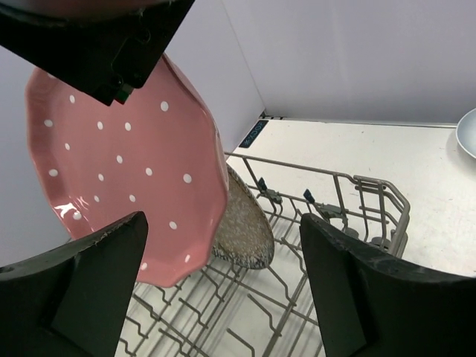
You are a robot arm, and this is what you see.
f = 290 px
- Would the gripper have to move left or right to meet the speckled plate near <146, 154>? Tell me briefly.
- To center on the speckled plate near <146, 154>, the arm must translate left.
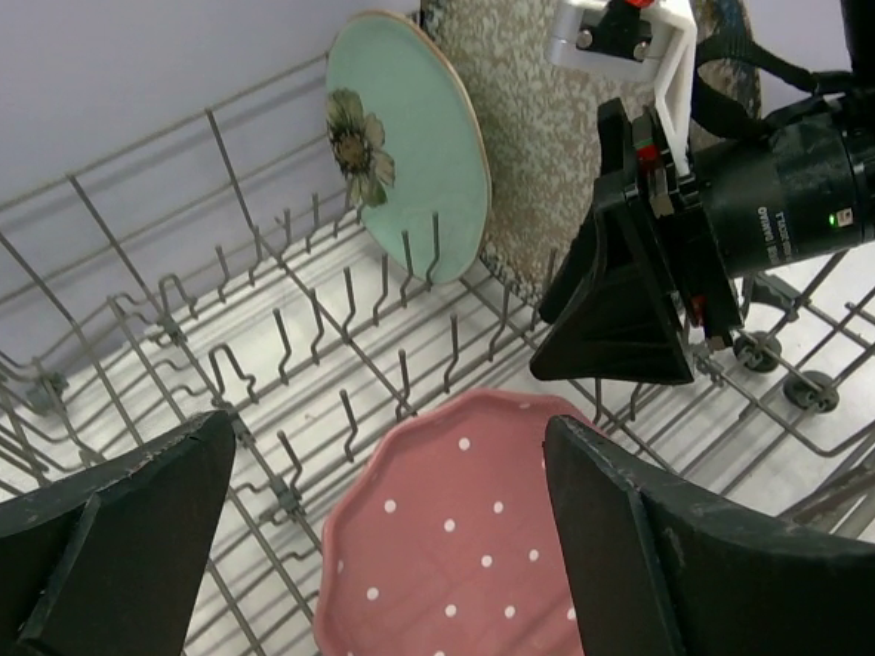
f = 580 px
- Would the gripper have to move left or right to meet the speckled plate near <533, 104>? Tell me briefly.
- To center on the speckled plate near <533, 104>, the arm must translate right.
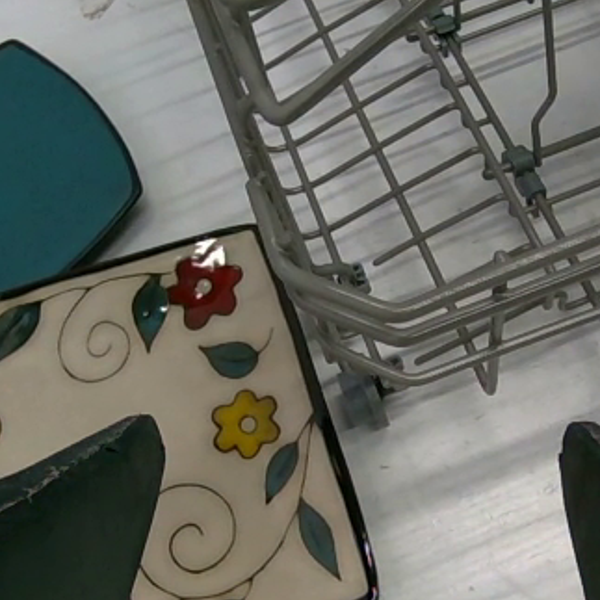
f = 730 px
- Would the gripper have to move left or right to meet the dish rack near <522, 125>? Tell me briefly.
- To center on the dish rack near <522, 125>, the arm must translate right.
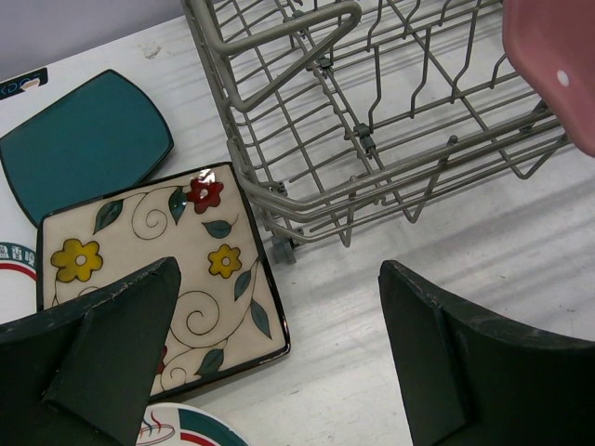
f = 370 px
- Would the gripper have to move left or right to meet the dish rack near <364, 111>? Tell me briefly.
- To center on the dish rack near <364, 111>, the arm must translate right.
